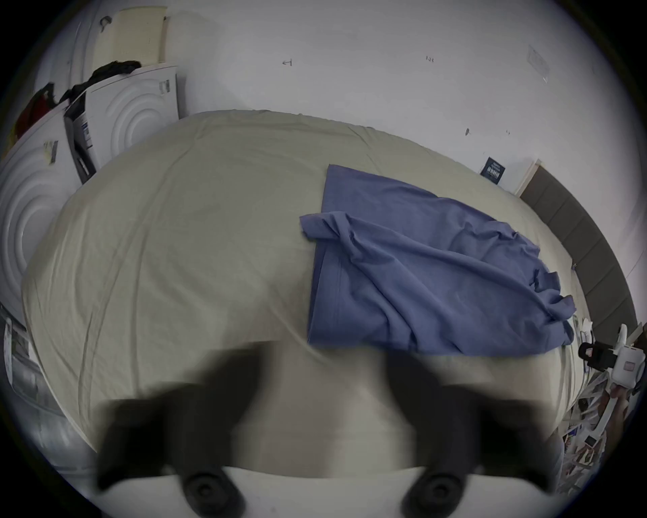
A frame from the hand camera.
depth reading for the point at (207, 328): 140 millimetres
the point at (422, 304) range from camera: 163 millimetres
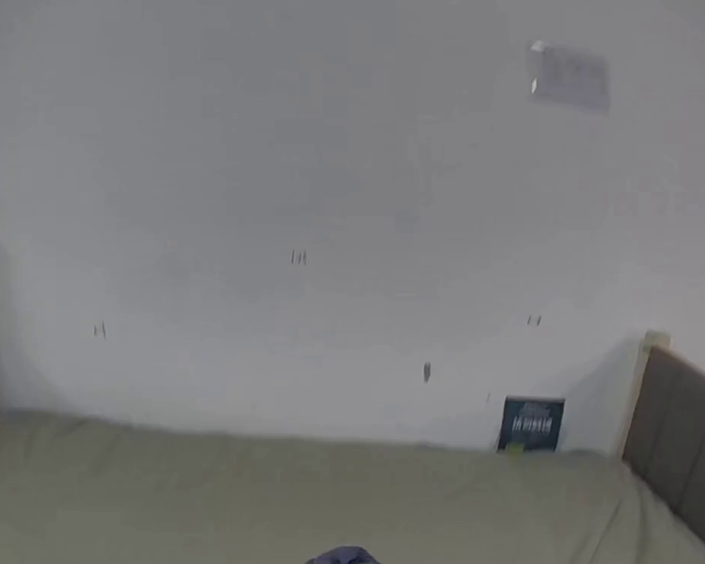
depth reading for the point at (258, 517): 749 millimetres
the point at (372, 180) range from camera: 1081 millimetres
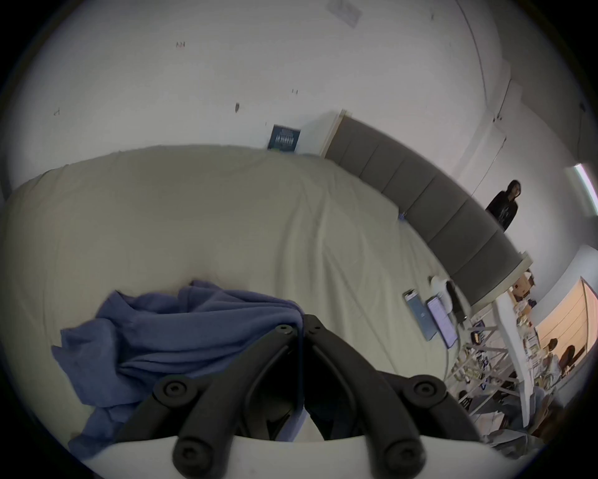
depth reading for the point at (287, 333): 87 millimetres
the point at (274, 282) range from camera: 301 millimetres
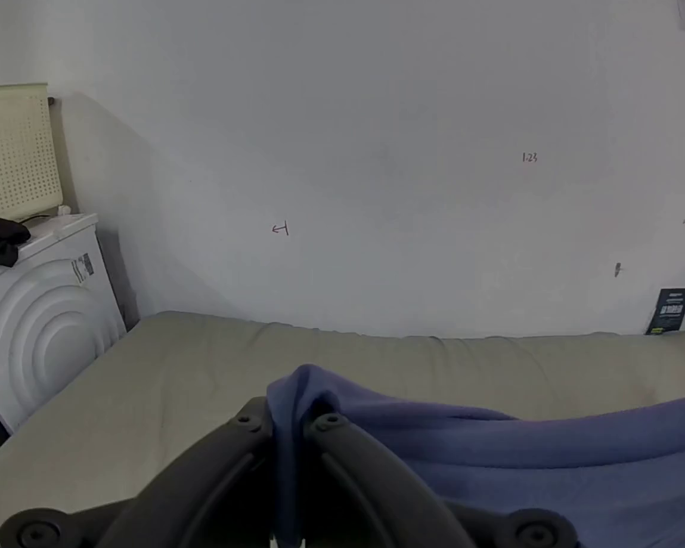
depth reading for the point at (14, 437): 454 millimetres
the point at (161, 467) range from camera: 496 millimetres
